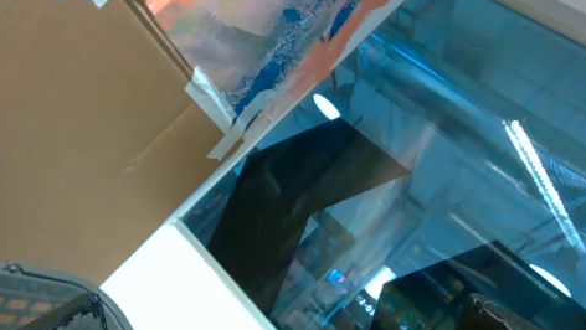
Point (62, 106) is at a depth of 52 cm.
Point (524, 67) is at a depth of 100 cm.
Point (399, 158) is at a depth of 92 cm.
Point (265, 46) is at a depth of 74 cm.
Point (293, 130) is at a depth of 98 cm.
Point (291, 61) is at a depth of 83 cm.
